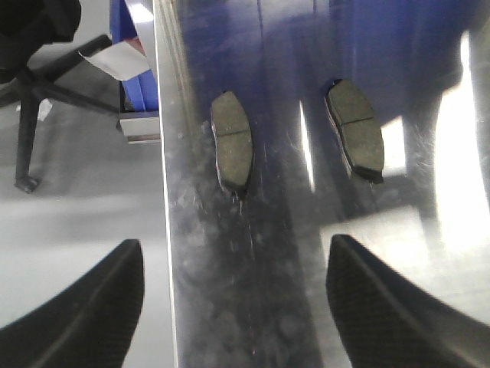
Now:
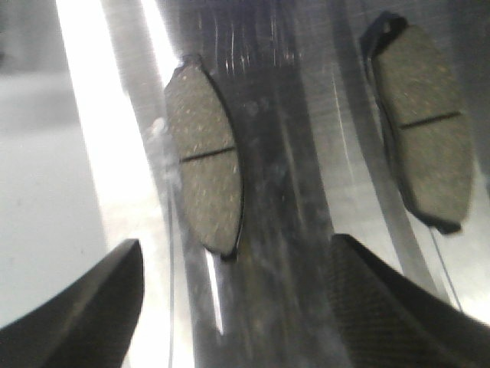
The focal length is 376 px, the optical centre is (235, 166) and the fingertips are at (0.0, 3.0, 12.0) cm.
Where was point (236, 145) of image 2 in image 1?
[250, 130]
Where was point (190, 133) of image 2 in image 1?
[224, 121]
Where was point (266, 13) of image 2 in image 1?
[268, 76]
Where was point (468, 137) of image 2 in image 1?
[378, 128]
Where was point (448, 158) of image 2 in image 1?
[369, 138]
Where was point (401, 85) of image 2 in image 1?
[341, 104]
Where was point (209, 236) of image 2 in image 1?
[231, 174]
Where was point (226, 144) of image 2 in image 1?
[244, 128]
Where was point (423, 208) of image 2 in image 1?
[357, 164]
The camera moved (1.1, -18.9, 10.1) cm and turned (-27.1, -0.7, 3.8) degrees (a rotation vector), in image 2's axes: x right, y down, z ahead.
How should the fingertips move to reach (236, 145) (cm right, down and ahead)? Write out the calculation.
Same point in image 1: (250, 130)
Lens distortion: small
Corrected for the turn = (250, 130) rotated by (27.1, 0.7, -3.8) degrees = (248, -75)
Parallax in y = -75 - 145 = -220 px
Pixels from centre = -75 - 166 = -241 px
Depth = (focal length * move down - pixels from centre * move ahead) / parallax = (376 * (-18.9) - (-241) * 10.1) / (-220) = (-7106.4 - (-2434.1)) / (-220) = -4672.3 / (-220) = 21.2 cm
Right of the camera = (x - centre x) * depth / focal length = (236 - 235) * 21.2 / 376 = 0.1 cm
Down from the camera = (y - centre y) * depth / focal length = (145 - 166) * 21.2 / 376 = -1.2 cm
Offset = (right, down, depth) - fingertips = (0.1, -1.2, 21.2) - (0.0, 3.0, 12.0) = (0.1, -4.2, 9.2) cm
Between the fingers? no
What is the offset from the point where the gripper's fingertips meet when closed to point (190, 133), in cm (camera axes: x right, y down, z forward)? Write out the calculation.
Same point in image 1: (224, 121)
Lens distortion: small
Corrected for the turn = (224, 121) rotated by (27.1, 0.7, -3.8) degrees = (217, -86)
Parallax in y = -86 - 133 = -219 px
Pixels from centre = -86 - 166 = -252 px
Depth = (focal length * move down - pixels from centre * move ahead) / parallax = (376 * (-18.9) - (-252) * 10.1) / (-219) = (-7106.4 - (-2545.2)) / (-219) = -4561.2 / (-219) = 20.8 cm
Right of the camera = (x - centre x) * depth / focal length = (190 - 235) * 20.8 / 376 = -2.5 cm
Down from the camera = (y - centre y) * depth / focal length = (133 - 166) * 20.8 / 376 = -1.8 cm
Offset = (right, down, depth) - fingertips = (-2.5, -1.8, 20.8) - (0.0, 3.0, 12.0) = (-2.5, -4.8, 8.8) cm
Between the fingers? no
